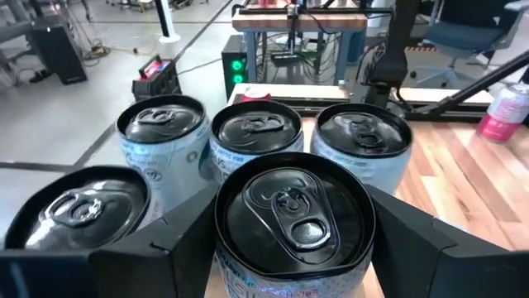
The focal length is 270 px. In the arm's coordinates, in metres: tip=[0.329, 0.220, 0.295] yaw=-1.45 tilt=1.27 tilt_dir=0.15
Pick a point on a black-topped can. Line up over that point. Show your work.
Black-topped can: at (294, 210)
Where the gripper would land: (290, 198)
Error right in the picture: about 0.001 m
Error up in the picture: about -0.012 m
Picture right, in the arm's axes = (cos(yaw), sin(yaw)) = (cos(-1.45), sin(-1.45)) = (0.121, -0.993)
Picture up, in the arm's axes = (-sin(yaw), cos(yaw)) = (0.993, 0.121)
Move = error right * picture right + error up * picture up = 0.001 * (0.121, -0.993) + (-0.012) * (0.993, 0.121) = (-0.012, -0.002) m
Goal = tip + move = (0.329, 0.220) + (-0.012, -0.002) = (0.317, 0.218) m
Distance to move = sqrt((-0.012)^2 + (-0.002)^2) = 0.012 m
Already lined up (within 0.02 m)? 0.012 < 0.02, so yes
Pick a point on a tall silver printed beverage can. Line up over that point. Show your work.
Tall silver printed beverage can: at (256, 127)
Where the gripper would land: (290, 198)
Error right in the picture: about -0.017 m
Error up in the picture: about 0.058 m
Picture right, in the arm's axes = (cos(yaw), sin(yaw)) = (cos(-1.45), sin(-1.45)) = (0.121, -0.993)
Picture up, in the arm's axes = (-sin(yaw), cos(yaw)) = (0.993, 0.121)
Move = error right * picture right + error up * picture up = -0.017 * (0.121, -0.993) + 0.058 * (0.993, 0.121) = (0.056, 0.024) m
Goal = tip + move = (0.329, 0.220) + (0.056, 0.024) = (0.385, 0.244) m
Distance to move = sqrt(0.056^2 + 0.024^2) = 0.061 m
Already lined up (within 0.02 m)? 0.061 >= 0.02, so no
